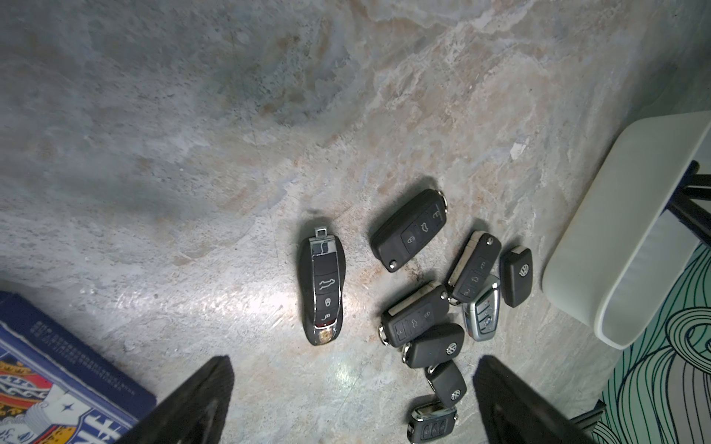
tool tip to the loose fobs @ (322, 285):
65 millimeters
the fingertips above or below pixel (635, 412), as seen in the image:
above
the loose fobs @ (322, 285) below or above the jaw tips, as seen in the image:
above
